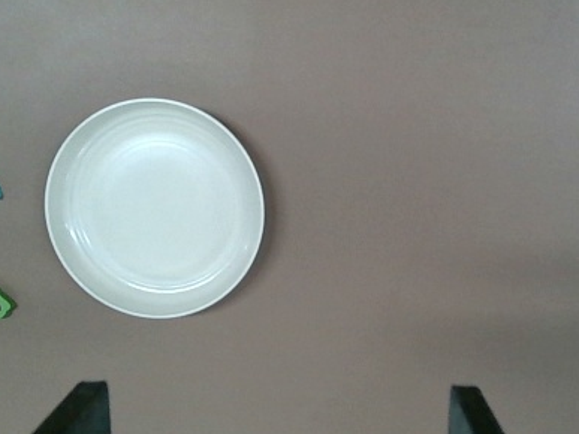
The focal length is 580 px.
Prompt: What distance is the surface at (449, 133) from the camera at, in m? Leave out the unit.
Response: 0.507

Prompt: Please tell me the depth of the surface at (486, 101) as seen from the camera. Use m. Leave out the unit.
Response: 0.499

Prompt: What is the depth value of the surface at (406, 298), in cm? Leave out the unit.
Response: 53.6

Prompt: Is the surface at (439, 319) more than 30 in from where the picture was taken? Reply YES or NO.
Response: NO.

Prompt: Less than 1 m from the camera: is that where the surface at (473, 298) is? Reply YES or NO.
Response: YES.

